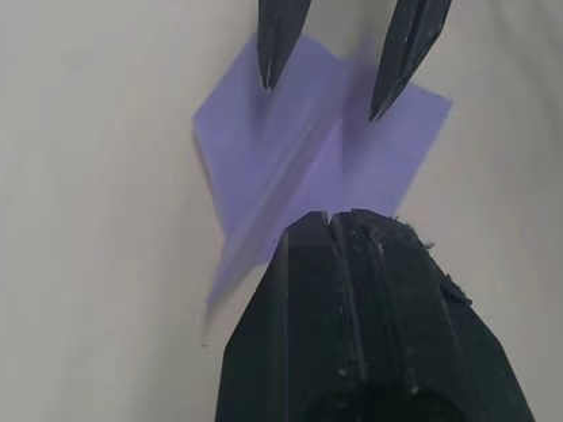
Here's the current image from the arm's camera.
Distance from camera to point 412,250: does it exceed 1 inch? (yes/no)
yes

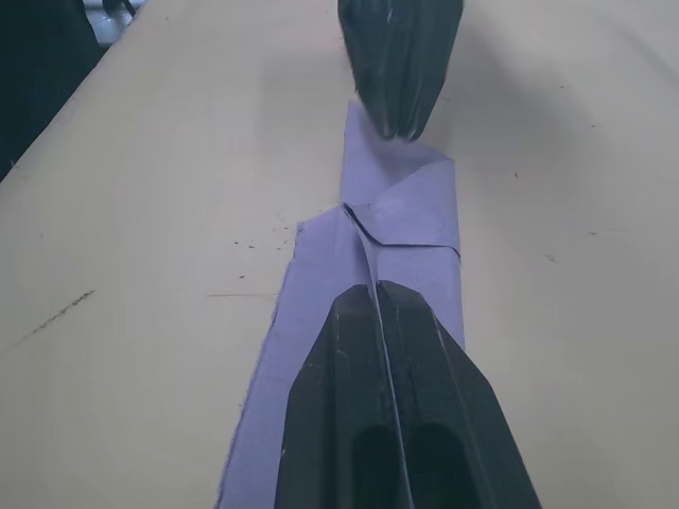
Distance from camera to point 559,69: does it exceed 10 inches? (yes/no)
no

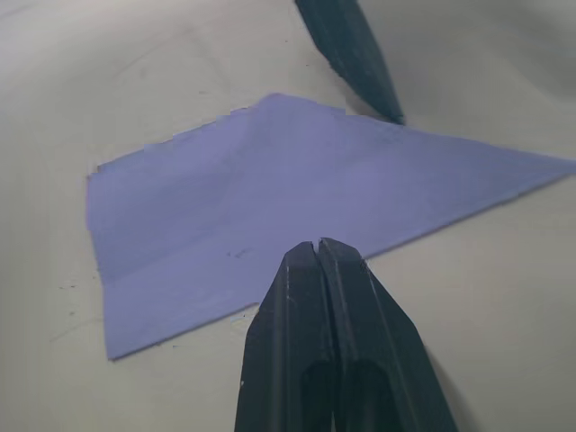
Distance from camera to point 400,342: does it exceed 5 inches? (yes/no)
no

